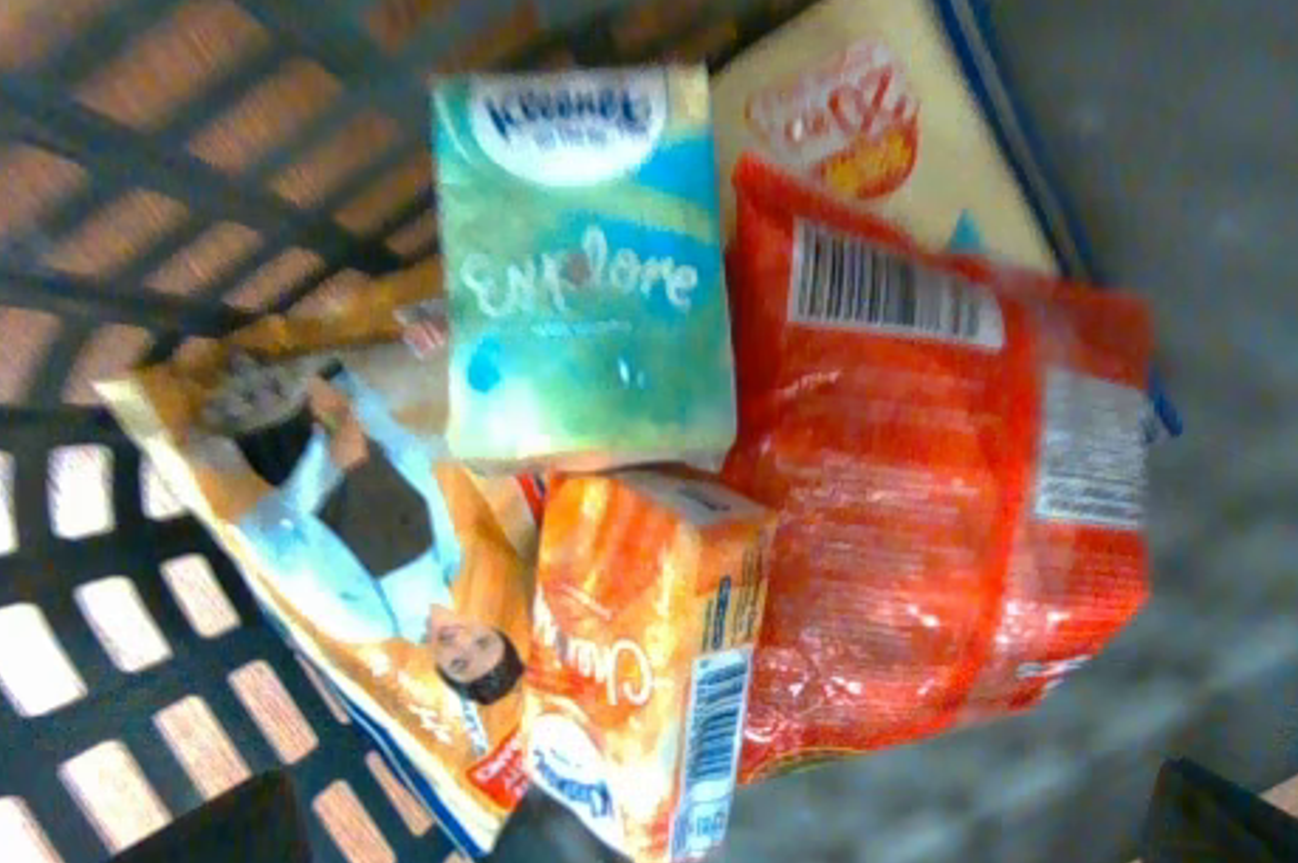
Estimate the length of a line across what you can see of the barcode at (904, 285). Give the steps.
Physical size ~ 4.3 cm
Edge pixels: (790, 270), (994, 298)
Size in pixels = sqrt((994 - 790)**2 + (298 - 270)**2) = 206 px
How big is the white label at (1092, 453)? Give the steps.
Physical size ~ 3.0 cm
Edge pixels: (1087, 523), (1099, 380)
Size in pixels = sqrt((1099 - 1087)**2 + (523 - 380)**2) = 144 px
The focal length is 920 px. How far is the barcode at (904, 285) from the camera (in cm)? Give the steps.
Depth = focal length * physical size / size in pixels = 920 * 4.3 / 206 = 19.2 cm
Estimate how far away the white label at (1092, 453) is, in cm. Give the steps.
Depth = focal length * physical size / size in pixels = 920 * 3.0 / 144 = 19.2 cm
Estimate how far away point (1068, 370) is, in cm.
18.8
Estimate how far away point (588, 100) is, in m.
0.170
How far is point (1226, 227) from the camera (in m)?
0.234
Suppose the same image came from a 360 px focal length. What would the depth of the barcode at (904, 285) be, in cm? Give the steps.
Depth = focal length * physical size / size in pixels = 360 * 4.3 / 206 = 7.5 cm
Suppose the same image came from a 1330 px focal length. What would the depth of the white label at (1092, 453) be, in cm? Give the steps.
Depth = focal length * physical size / size in pixels = 1330 * 3.0 / 144 = 27.7 cm
